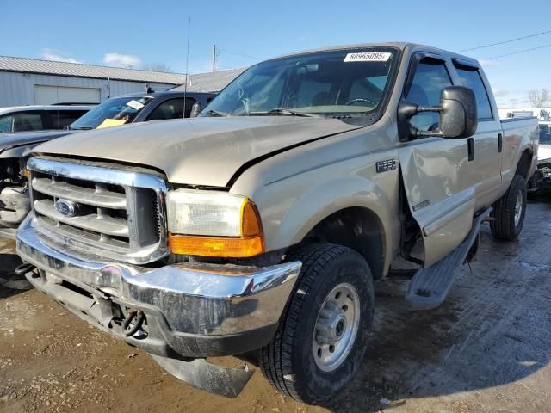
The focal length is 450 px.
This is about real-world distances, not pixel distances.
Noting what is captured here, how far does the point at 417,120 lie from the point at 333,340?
1.69 metres

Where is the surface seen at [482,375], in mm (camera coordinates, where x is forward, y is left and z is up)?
(2820, -1293, -1057)

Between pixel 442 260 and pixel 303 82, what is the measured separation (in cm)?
176

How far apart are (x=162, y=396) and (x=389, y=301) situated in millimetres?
2155

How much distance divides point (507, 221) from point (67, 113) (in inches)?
267

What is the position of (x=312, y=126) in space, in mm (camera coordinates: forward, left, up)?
(2646, -214, 472)

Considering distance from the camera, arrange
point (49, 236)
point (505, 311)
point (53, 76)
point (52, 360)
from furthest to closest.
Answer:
point (53, 76) > point (505, 311) > point (52, 360) > point (49, 236)

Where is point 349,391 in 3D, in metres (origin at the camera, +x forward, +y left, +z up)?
(2.66, -0.44, -1.09)

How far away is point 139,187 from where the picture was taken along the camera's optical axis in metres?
1.96

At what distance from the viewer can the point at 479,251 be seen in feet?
17.9

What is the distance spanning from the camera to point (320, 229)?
2592 mm

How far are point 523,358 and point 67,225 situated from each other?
3.01 m

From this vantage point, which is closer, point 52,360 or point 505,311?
point 52,360

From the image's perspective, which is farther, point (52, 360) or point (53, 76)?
point (53, 76)

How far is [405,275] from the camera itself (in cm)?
346

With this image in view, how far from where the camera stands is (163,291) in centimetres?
185

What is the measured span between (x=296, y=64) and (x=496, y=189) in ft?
8.36

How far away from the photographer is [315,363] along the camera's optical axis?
232 cm

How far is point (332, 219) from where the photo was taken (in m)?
2.58

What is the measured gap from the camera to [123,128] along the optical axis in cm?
264

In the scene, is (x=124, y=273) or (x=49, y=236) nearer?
(x=124, y=273)

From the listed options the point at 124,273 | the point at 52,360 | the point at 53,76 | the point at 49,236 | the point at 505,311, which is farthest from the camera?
the point at 53,76

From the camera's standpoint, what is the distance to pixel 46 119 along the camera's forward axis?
719cm
